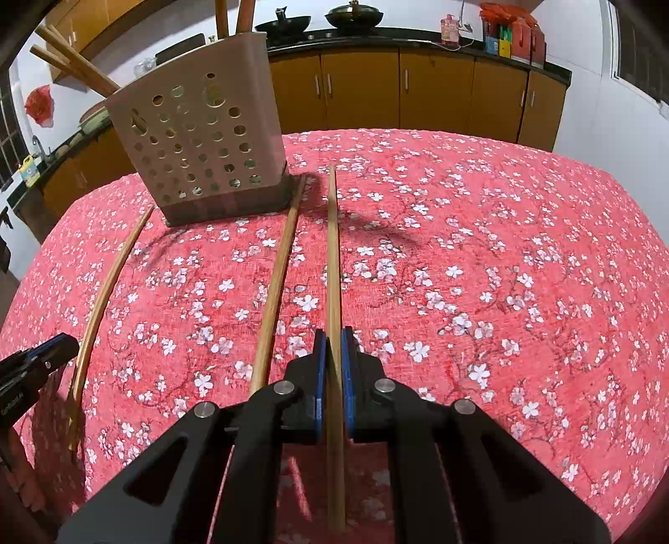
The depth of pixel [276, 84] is 39.4in.
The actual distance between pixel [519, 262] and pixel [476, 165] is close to 5.8in.
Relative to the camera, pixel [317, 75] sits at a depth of 38.5in.
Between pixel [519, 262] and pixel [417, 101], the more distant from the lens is pixel [417, 101].
